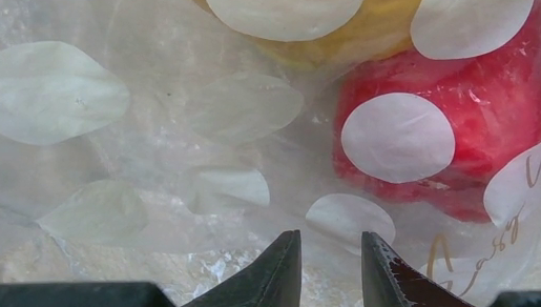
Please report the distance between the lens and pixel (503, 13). approx. 9.1 centimeters
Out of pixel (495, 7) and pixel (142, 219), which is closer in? pixel (495, 7)
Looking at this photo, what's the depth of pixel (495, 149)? approx. 10.9 centimeters
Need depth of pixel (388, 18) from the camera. approx. 9.0 centimeters
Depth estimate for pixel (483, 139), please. approx. 10.8 centimeters
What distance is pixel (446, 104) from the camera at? approx. 10.7 centimeters
